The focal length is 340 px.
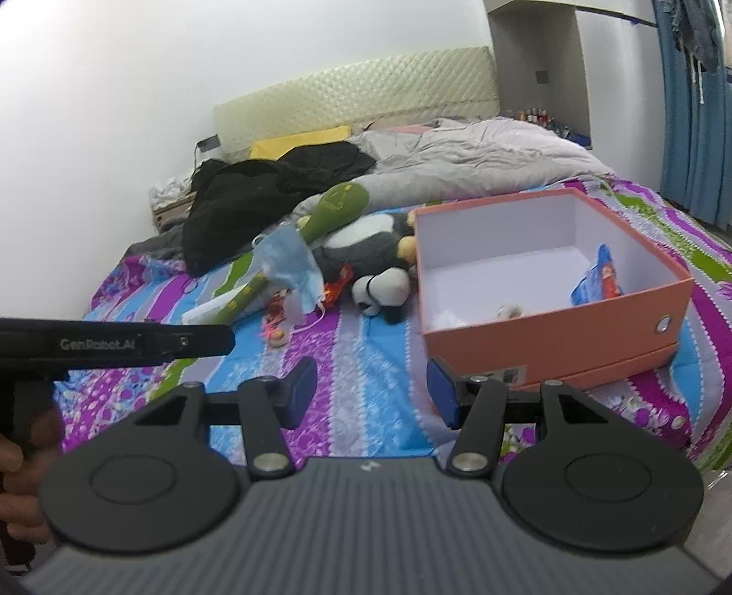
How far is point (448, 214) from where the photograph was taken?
1.866ft

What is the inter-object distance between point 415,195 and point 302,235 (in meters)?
0.339

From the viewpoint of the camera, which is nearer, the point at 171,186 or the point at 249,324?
the point at 249,324

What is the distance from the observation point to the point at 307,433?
0.354 metres

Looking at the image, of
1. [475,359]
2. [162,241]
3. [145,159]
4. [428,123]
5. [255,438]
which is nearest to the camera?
[255,438]

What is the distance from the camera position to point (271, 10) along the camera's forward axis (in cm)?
160.1

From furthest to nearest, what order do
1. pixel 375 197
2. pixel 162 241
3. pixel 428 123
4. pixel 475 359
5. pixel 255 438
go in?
pixel 428 123, pixel 162 241, pixel 375 197, pixel 475 359, pixel 255 438

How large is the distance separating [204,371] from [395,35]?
2.127 meters

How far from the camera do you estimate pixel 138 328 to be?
123 mm

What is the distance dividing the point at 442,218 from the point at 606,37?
1.903 meters

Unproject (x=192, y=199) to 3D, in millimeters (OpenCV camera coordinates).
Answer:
(-1072, -498, 1792)

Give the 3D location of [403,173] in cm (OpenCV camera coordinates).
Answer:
(8.3, -28.4, 85.1)

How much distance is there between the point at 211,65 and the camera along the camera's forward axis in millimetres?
1752

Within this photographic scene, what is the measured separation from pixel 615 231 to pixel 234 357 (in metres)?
0.621

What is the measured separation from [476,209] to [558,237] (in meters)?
0.173

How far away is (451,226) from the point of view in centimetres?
57.9

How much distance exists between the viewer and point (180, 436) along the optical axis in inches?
2.29

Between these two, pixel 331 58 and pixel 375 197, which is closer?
pixel 375 197

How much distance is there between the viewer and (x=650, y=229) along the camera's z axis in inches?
20.89

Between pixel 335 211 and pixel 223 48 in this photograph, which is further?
pixel 223 48

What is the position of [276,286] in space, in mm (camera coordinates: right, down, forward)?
(-170, 6, 593)

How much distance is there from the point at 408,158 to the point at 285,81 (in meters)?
1.306

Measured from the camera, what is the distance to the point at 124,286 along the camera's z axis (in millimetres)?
890
